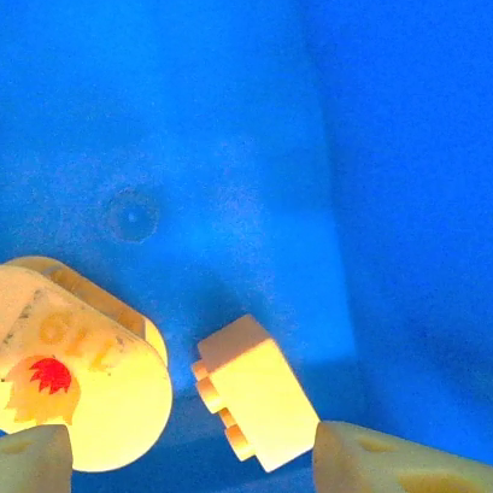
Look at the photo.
**Question:** What's the camera's distance to the small orange brick?
**Answer:** 12.4 cm

**Question:** Determine the left-right offset of the small orange brick from the fingertips.
**Answer:** right by 1.8 cm

